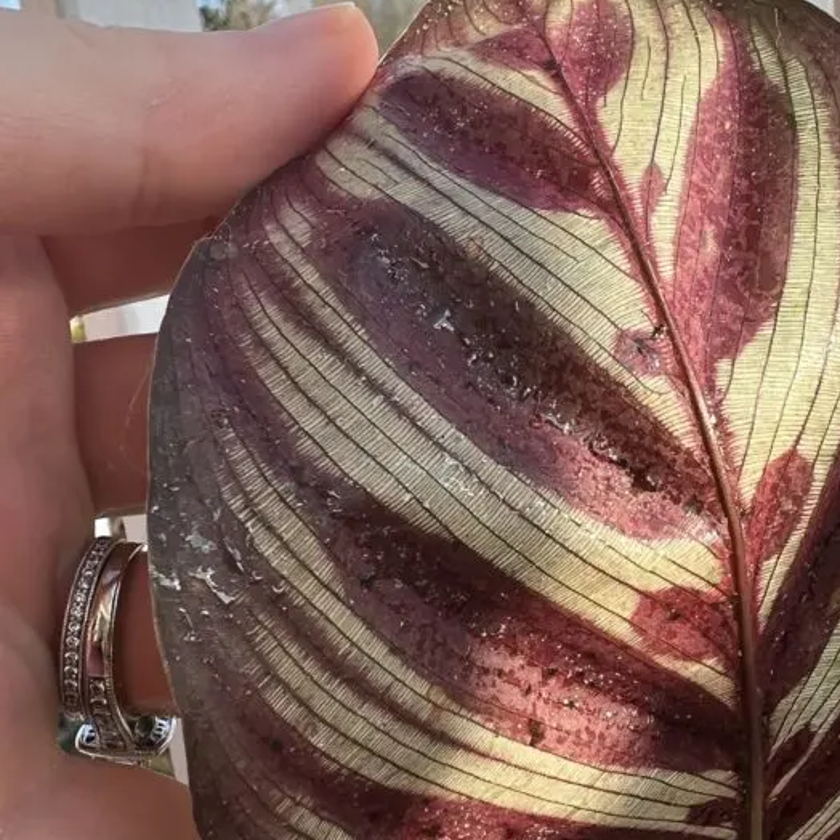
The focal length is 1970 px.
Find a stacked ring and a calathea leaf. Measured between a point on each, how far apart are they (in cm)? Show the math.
Stacked ring: pixel (98, 664), depth ≈ 20.5 cm
Calathea leaf: pixel (603, 499), depth ≈ 15.1 cm
Gap across the image ≈ 5.4 cm
Depth gap = 20.5 - 15.1 = 5.4 cm
Straight-line distance = √(gap across the image² + depth gap²) = √(5.4² + 5.4²) = 7.6 cm
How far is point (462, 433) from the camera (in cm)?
15.0
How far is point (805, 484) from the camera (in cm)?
15.8
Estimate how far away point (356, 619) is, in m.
0.150
